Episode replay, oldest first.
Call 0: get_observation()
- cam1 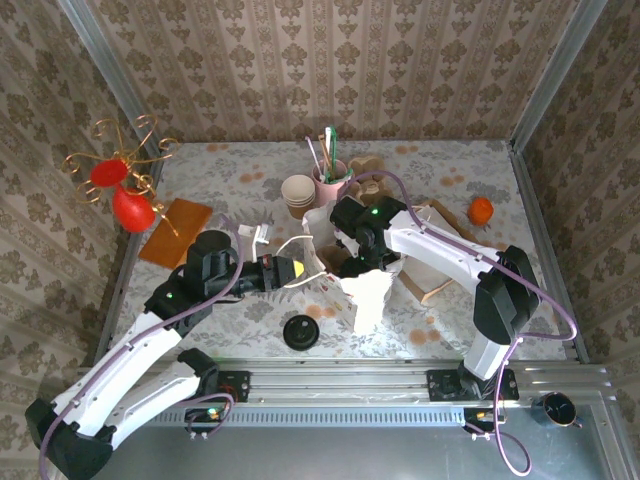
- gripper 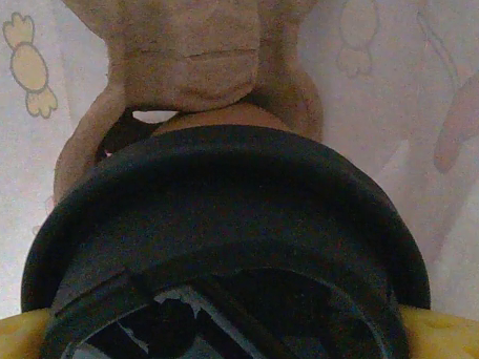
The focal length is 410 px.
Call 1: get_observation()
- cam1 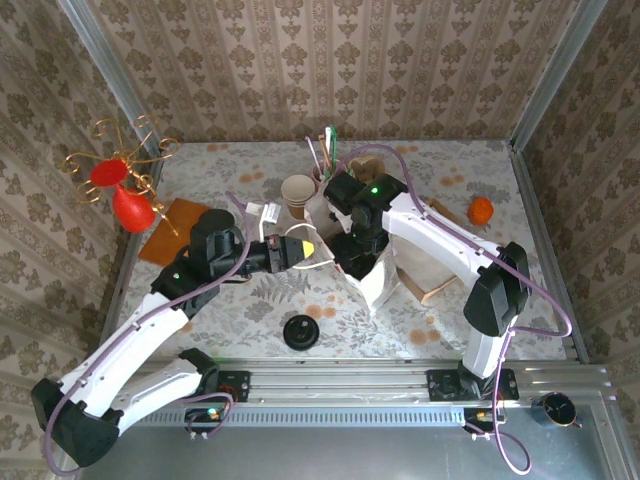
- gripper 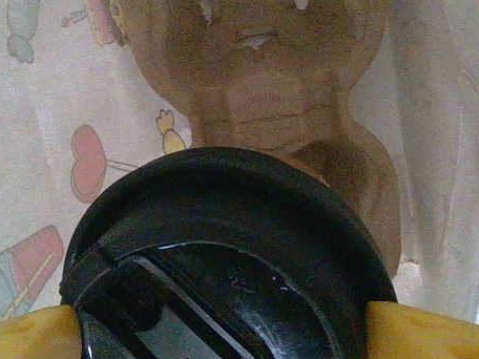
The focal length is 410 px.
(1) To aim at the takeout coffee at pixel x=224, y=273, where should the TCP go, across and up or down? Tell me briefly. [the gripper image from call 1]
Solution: 0.0cm to the right and 1.5cm up, then it's aligned.
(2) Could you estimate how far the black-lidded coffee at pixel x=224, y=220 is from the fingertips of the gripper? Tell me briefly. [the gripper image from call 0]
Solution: Approximately 3.8cm.
